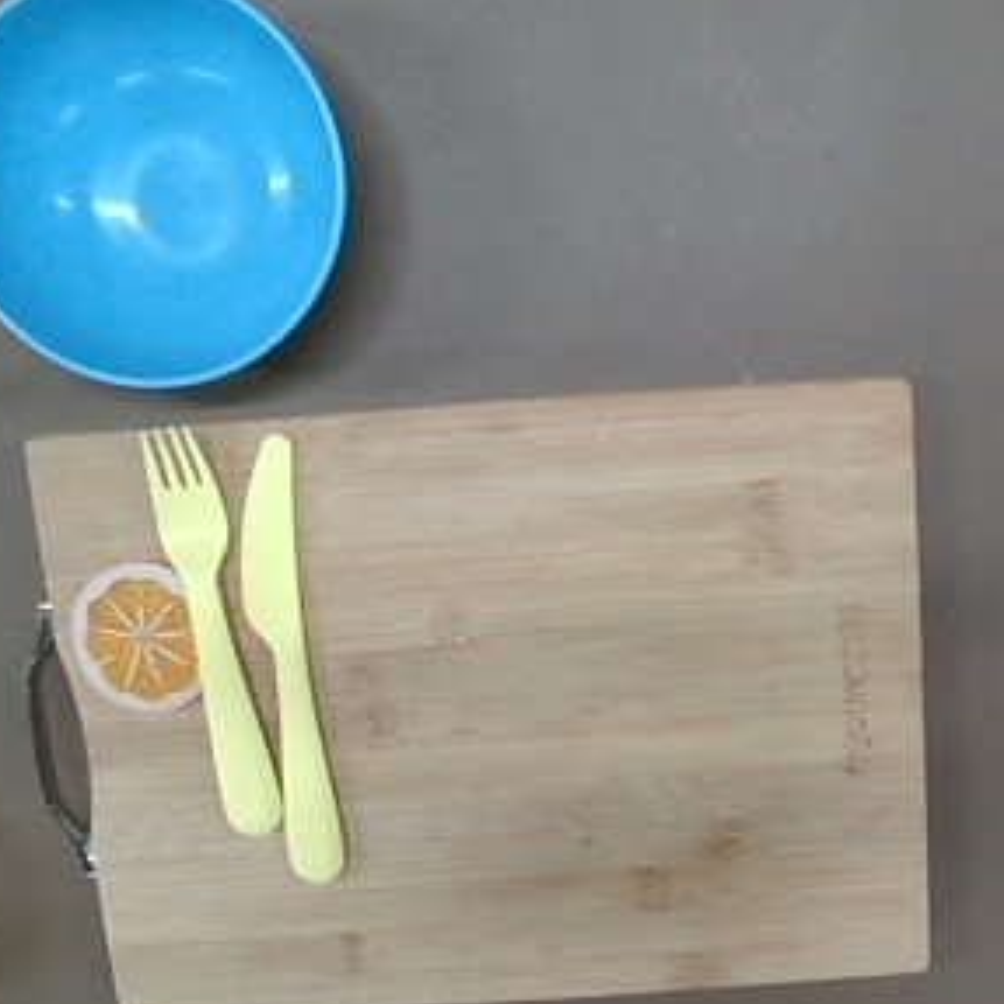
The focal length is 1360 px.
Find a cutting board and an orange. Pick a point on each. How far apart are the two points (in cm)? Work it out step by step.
Cutting board: at (617, 641), depth: about 51.5 cm
Orange: at (127, 617), depth: about 50.7 cm
Gap in the image plane: about 18.4 cm
Depth gap = 51.5 - 50.7 = 0.8 cm
Straight-line distance = sqrt(gap in the image plane^2 + depth gap^2) = sqrt(18.4^2 + 0.8^2) = 18.4 cm
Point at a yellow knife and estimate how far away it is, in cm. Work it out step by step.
Position in the image: (267, 522)
Opposite edges: (257, 454), (314, 881)
Apparent size = sqrt((314 - 257)^2 + (881 - 454)^2) = 431 px
Real size: about 16.6 cm
Depth = focal length * real size / apparent size = 1360 * 16.6 / 431 = 52.4 cm
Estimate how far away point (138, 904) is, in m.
0.53
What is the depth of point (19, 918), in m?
0.55
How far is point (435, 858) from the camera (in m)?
0.53
